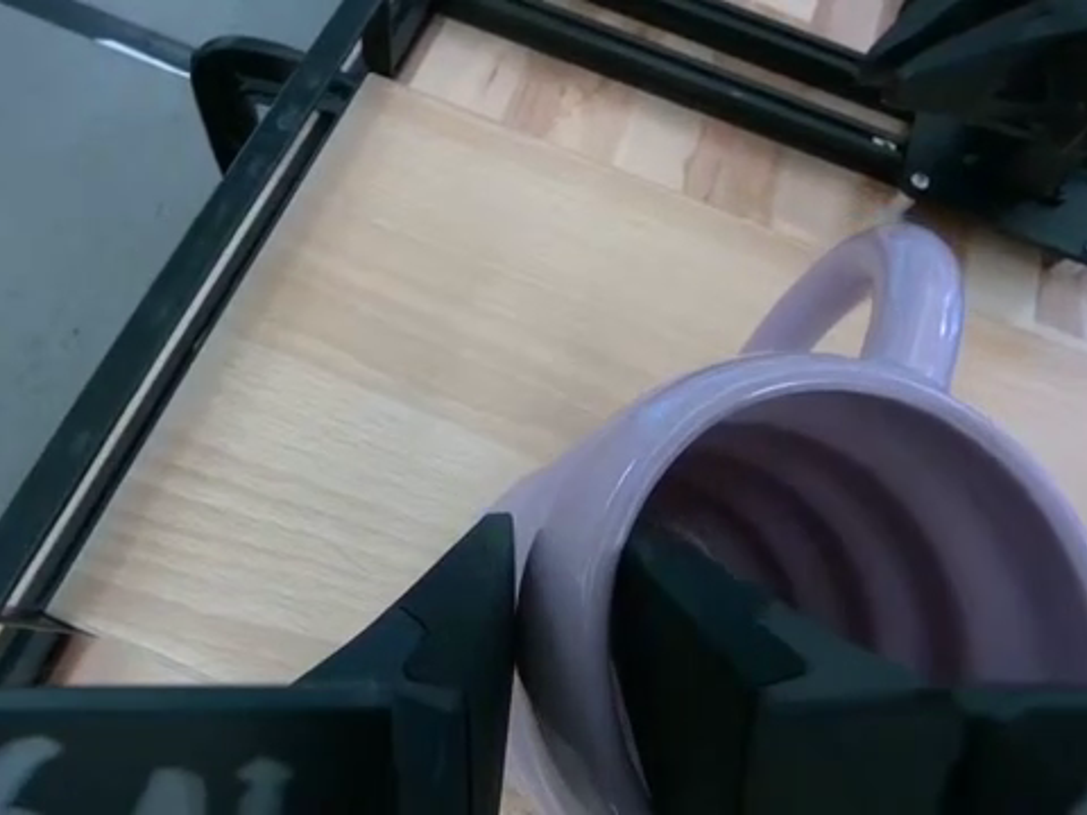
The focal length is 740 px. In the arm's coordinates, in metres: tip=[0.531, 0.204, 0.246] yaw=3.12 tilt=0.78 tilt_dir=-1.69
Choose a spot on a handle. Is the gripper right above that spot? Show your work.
Handle: at (900, 286)
Spot straight below the gripper: (555, 542)
Gap right in the image ≈ 0.055 m
Gap up in the image ≈ 0.039 m
Image right, in the arm's axes = (cos(yaw), sin(yaw)) = (cos(3.12), sin(3.12)) = (-1.000, 0.022)
Image up, in the arm's axes = (-sin(yaw), cos(yaw)) = (-0.022, -1.000)
Move = gap right × image right + gap up × image up = 0.055 × (-1.000, 0.022) + 0.039 × (-0.022, -1.000) = (-0.056, -0.038) m
New position = tip + move = (0.531, 0.204) + (-0.056, -0.038) = (0.475, 0.166) m
Length of the move = √((-0.056)² + (-0.038)²) = 0.068 m
Lined up (within 0.02 m)? 0.068 ≥ 0.02, so no
